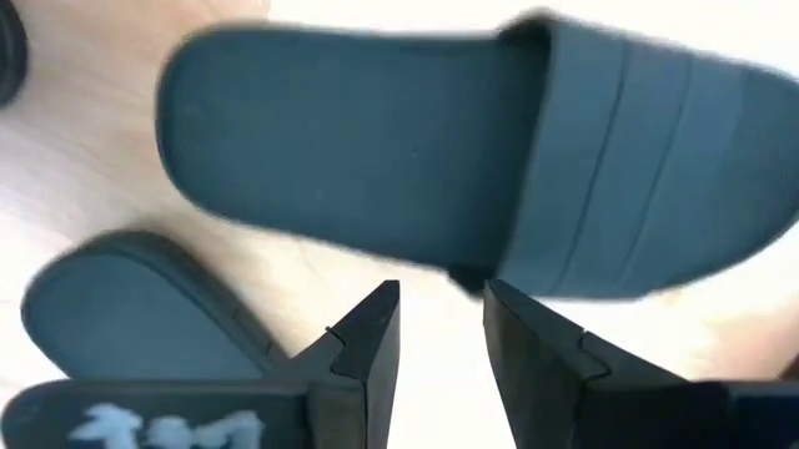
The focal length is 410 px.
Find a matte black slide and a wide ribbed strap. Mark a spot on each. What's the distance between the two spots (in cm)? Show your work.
Matte black slide: pixel (553, 155), depth ≈ 12.1 cm
Wide ribbed strap: pixel (639, 107), depth ≈ 12.1 cm
Difference across the image ≈ 3.0 cm
Depth difference = 12.1 - 12.1 = 0.0 cm
Straight-line distance = √(difference across the image² + depth difference²) = √(3.0² + 0.0²) = 3.0 cm
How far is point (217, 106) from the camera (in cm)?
14.1
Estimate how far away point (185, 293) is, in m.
0.167
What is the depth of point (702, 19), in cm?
15.8
